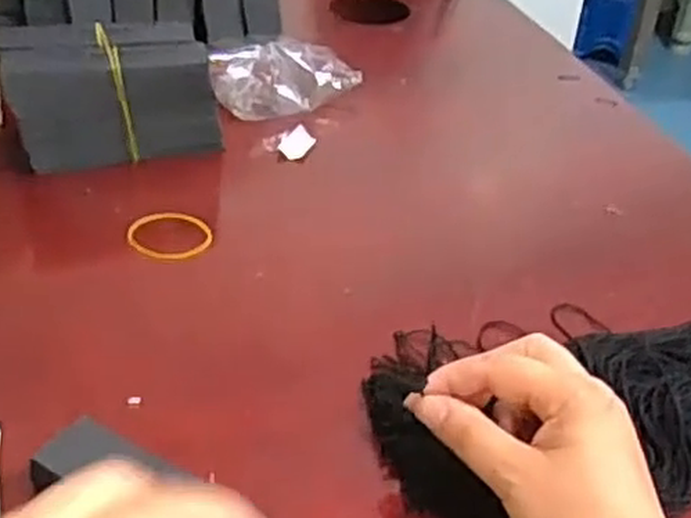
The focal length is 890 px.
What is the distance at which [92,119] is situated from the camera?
1.947 ft

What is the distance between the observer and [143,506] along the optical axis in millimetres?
231

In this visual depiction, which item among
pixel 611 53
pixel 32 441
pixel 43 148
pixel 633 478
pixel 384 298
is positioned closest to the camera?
pixel 633 478

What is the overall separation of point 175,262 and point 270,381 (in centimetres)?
11.6

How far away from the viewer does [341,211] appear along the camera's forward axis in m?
0.585

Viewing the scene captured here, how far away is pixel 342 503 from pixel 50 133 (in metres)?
0.324

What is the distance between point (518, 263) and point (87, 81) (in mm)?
301

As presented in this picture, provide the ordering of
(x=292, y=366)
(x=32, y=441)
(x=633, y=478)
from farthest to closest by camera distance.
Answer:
(x=292, y=366) → (x=32, y=441) → (x=633, y=478)

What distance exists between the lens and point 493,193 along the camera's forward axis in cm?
62.0

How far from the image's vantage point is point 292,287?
0.521 metres

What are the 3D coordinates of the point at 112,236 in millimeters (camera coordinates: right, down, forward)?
(-142, -14, 551)

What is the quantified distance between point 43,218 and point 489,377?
1.068ft

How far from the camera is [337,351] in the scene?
1.567 ft

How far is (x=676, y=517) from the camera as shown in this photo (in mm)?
398

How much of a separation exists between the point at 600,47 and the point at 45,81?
2.119m

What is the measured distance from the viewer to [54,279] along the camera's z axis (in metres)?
0.514

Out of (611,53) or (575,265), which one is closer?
(575,265)

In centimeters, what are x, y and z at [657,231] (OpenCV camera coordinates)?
(20.7, -1.8, 58.5)

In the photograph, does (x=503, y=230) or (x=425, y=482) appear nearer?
(x=425, y=482)

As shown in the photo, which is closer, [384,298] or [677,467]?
[677,467]

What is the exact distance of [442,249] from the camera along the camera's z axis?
565mm

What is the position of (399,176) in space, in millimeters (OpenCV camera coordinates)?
(38, -58, 623)

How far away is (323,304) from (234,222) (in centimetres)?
9.1
